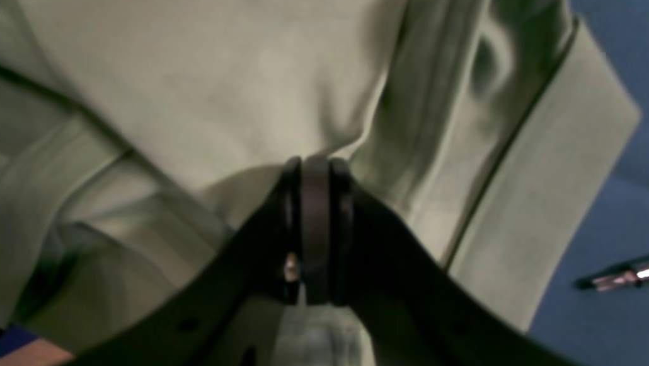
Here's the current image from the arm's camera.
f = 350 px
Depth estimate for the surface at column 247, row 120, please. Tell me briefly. Around 139 millimetres.
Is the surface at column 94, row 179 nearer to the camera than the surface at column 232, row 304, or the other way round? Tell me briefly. the surface at column 232, row 304
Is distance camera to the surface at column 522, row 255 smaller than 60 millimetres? no
